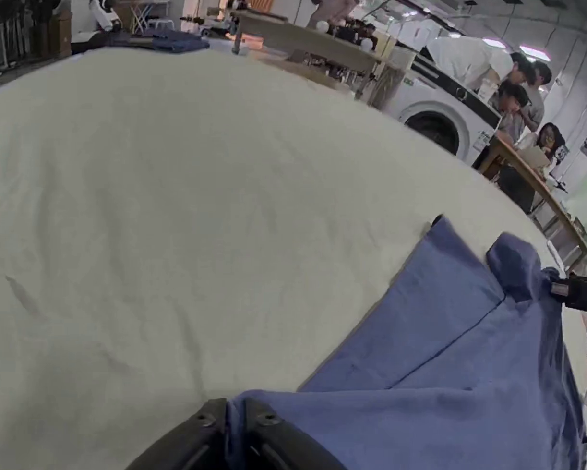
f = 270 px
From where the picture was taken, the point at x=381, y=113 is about 88.6 centimetres away.
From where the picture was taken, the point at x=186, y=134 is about 30.8 centimetres away.
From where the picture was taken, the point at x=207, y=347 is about 15.1 centimetres away.
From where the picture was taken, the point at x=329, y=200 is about 31.3 centimetres away.
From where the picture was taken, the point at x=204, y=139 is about 31.1 centimetres away.
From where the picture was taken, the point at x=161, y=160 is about 25.6 centimetres away.
